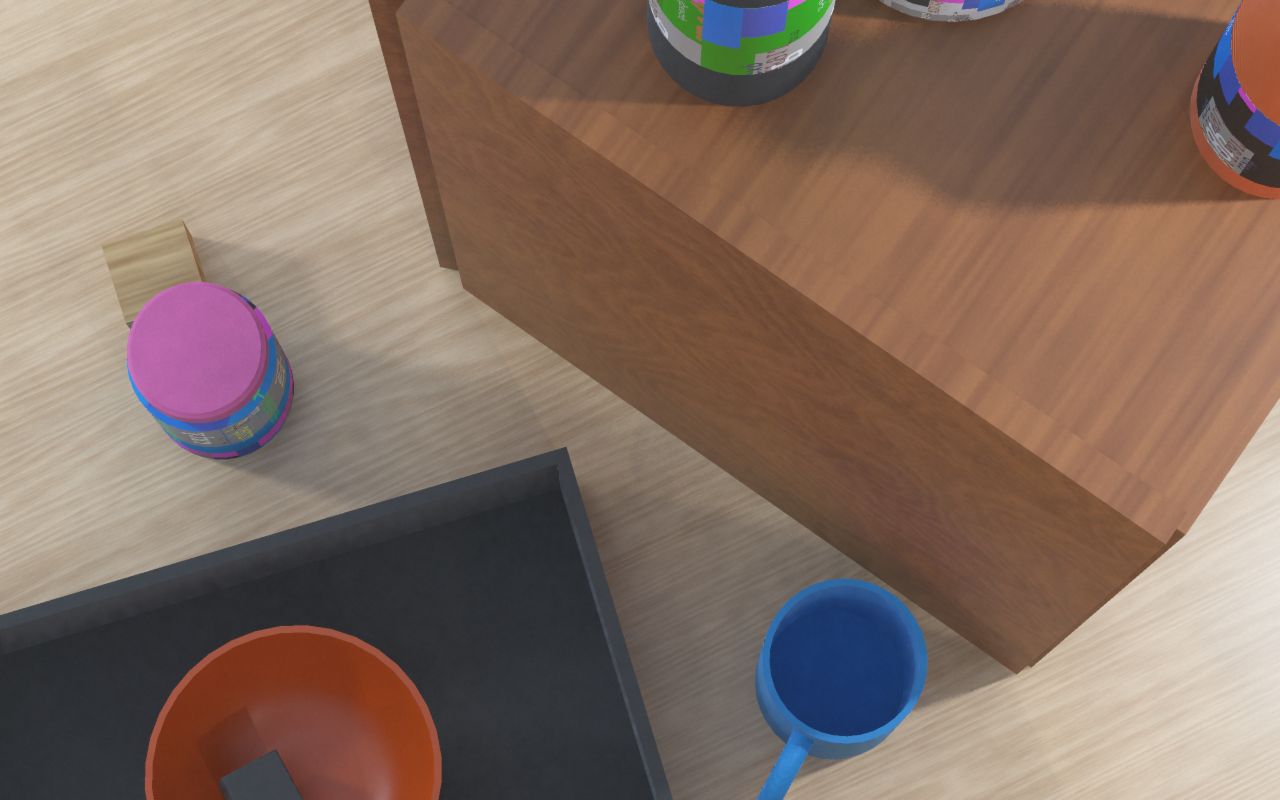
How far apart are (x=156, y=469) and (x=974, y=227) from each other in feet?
1.815

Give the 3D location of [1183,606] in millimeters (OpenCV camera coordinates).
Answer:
(242, 92, 1568)

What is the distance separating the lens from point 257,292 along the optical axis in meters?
1.593

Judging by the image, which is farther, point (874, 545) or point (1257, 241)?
point (874, 545)

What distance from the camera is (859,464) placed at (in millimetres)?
1346

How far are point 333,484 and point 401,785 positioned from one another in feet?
0.487

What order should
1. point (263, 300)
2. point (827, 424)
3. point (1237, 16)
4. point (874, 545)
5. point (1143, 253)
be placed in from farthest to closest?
1. point (263, 300)
2. point (874, 545)
3. point (827, 424)
4. point (1143, 253)
5. point (1237, 16)

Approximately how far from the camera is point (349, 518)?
1.499 m

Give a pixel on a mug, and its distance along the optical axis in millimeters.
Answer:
(837,674), 1559 millimeters

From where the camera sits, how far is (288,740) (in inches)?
60.05

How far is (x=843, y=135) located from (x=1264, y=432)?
0.497m

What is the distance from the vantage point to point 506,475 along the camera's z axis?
1.503 metres

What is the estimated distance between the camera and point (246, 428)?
152.0 centimetres

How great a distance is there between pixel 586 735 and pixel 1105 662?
9.16 inches

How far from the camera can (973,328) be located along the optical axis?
113.4 centimetres

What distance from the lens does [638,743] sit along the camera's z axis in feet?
5.022

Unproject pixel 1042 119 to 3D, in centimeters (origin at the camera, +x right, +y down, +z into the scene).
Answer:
(13.1, -9.1, 114.6)

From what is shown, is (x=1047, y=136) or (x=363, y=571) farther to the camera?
(x=363, y=571)
